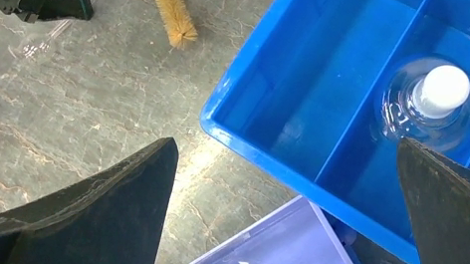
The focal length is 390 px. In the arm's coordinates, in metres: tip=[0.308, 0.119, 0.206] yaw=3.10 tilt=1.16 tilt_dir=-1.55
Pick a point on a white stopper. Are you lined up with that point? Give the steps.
White stopper: pixel (442, 92)
Where the gripper would land if it went straight down: (309, 174)
Error right in the image ≈ 0.082 m
Error up in the image ≈ 0.044 m
Image right, in the arm's axes = (cos(yaw), sin(yaw)) = (cos(3.10), sin(3.10)) = (-0.999, 0.042)
Image up, in the arm's axes = (-sin(yaw), cos(yaw)) = (-0.042, -0.999)
Move = error right · image right + error up · image up = 0.082 · (-0.999, 0.042) + 0.044 · (-0.042, -0.999) = (-0.084, -0.041) m
New position = tip + move = (0.308, 0.119) + (-0.084, -0.041) = (0.224, 0.078) m
Length of the move = √((-0.084)² + (-0.041)²) = 0.093 m
Lined up (within 0.02 m)? 0.093 ≥ 0.02, so no
